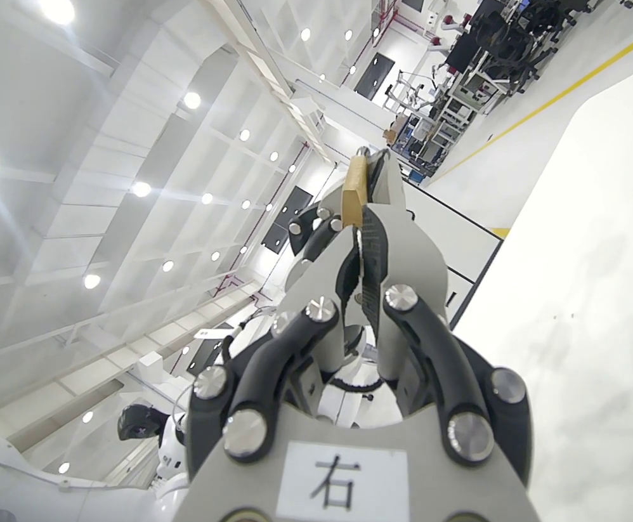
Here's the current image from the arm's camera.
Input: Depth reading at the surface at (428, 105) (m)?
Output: It's roughly 5.61m from the lens.
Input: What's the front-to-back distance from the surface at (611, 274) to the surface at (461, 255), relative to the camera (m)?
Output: Estimated 1.72m.
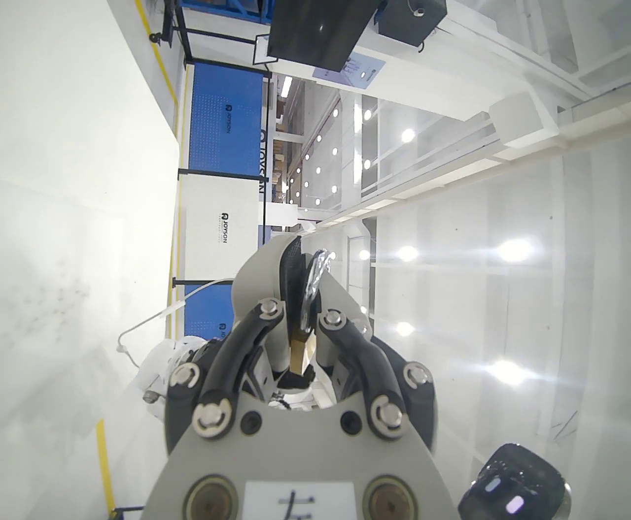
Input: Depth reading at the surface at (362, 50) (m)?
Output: It's roughly 2.71m from the lens.
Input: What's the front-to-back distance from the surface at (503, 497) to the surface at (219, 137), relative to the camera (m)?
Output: Estimated 2.66m.
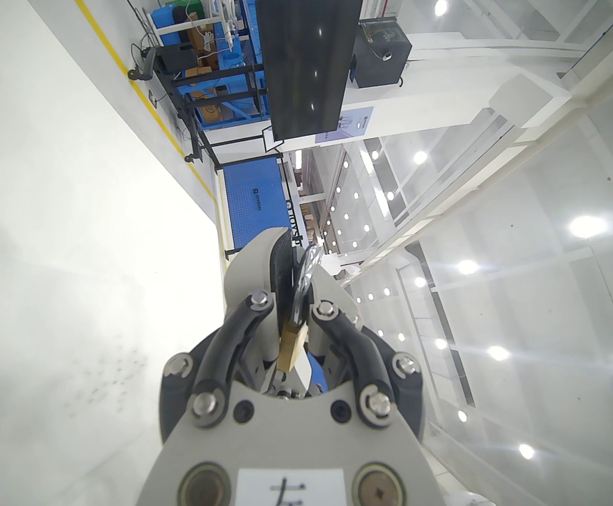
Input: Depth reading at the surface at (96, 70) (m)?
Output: It's roughly 1.26m from the lens.
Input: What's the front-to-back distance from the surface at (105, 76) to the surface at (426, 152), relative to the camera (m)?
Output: Estimated 5.06m.
